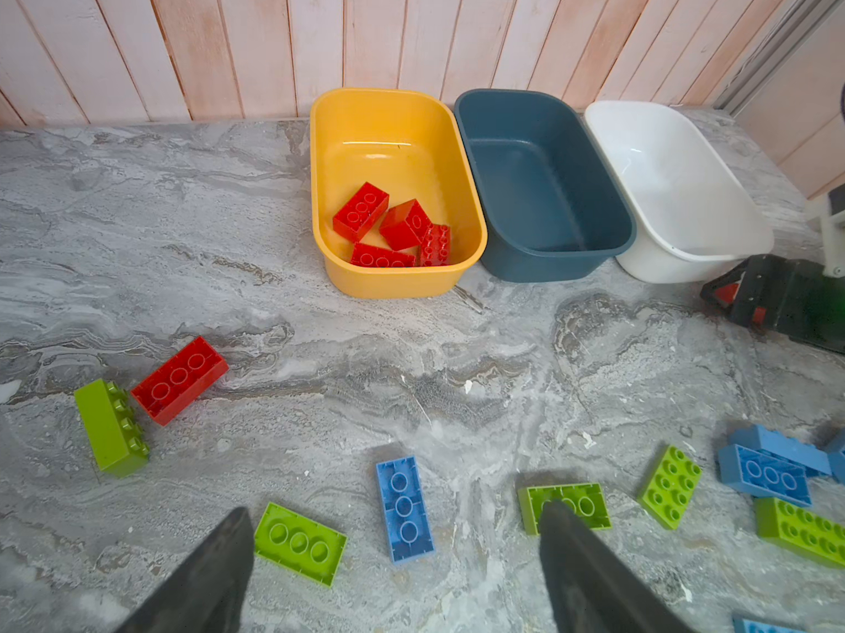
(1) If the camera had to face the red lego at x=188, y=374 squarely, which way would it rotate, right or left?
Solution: Left.
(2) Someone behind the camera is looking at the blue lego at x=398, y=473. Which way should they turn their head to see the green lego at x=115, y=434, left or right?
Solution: Left.
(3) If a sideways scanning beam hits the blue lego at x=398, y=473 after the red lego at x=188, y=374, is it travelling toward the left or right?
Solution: Right.
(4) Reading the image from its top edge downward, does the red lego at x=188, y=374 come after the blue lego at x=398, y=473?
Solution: No.
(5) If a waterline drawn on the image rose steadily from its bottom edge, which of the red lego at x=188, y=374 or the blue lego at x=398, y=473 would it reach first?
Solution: The blue lego.
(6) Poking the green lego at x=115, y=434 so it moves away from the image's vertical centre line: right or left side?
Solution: Right.
